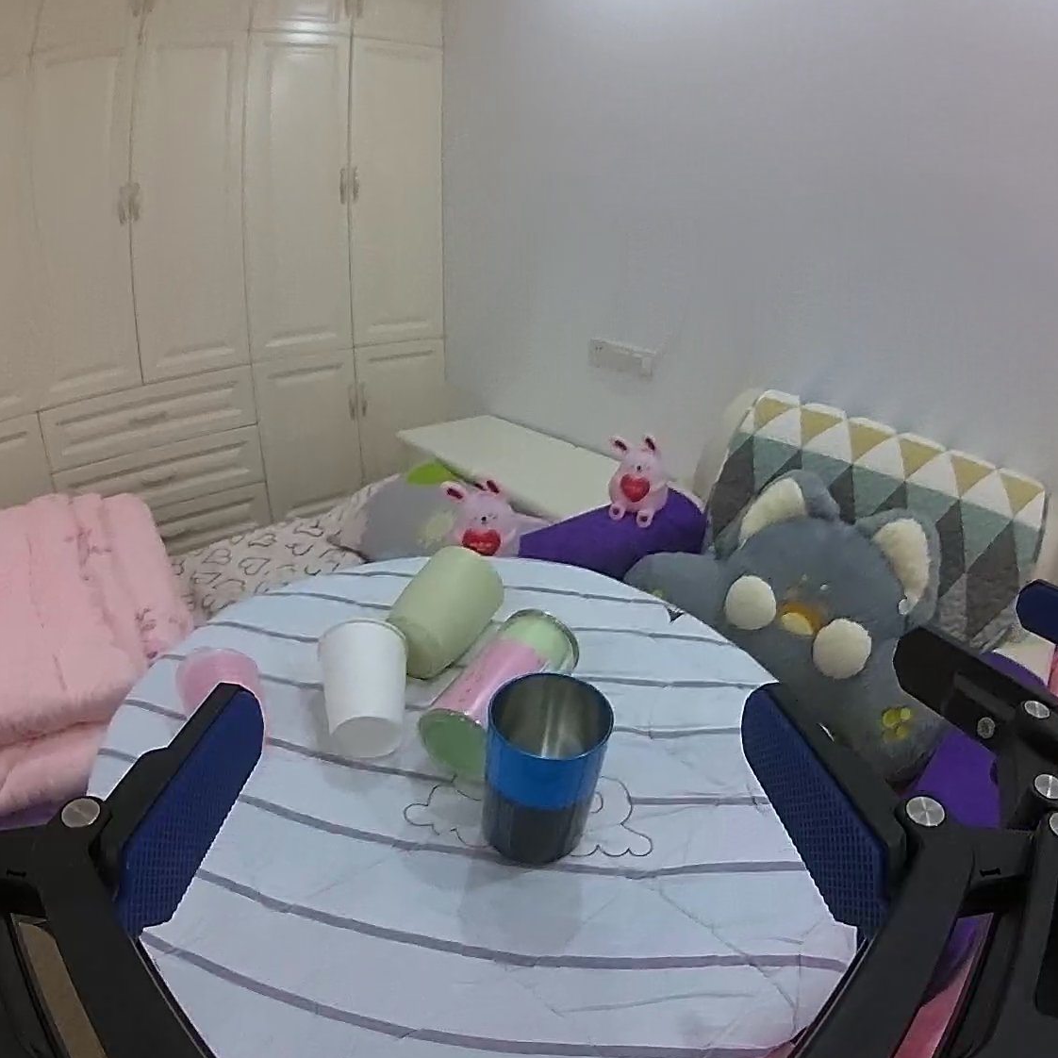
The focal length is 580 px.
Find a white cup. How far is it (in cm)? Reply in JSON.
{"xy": [361, 655], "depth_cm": 40.4}
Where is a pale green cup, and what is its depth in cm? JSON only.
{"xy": [451, 600], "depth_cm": 47.7}
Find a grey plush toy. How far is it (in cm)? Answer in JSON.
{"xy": [818, 596], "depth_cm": 81.5}
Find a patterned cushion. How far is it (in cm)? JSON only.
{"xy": [984, 510], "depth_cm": 72.3}
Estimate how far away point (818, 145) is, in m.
0.91
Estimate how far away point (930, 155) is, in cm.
71.9
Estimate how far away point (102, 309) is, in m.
1.47
